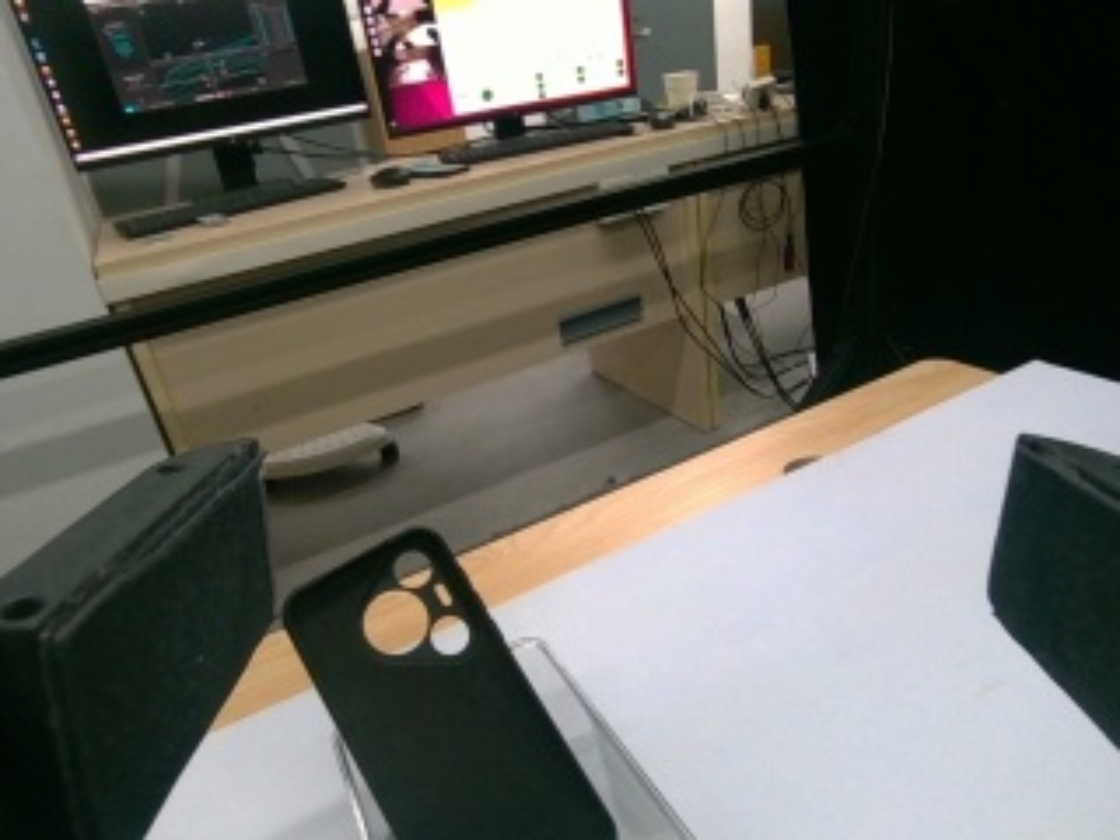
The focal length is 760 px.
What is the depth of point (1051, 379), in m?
0.65
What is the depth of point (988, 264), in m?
1.38
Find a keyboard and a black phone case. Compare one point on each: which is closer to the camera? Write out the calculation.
Keyboard: pixel (243, 201), depth: about 150.3 cm
Black phone case: pixel (467, 761), depth: about 32.1 cm
Compare the depths: 32.1 < 150.3
Closer: black phone case
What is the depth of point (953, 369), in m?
0.73
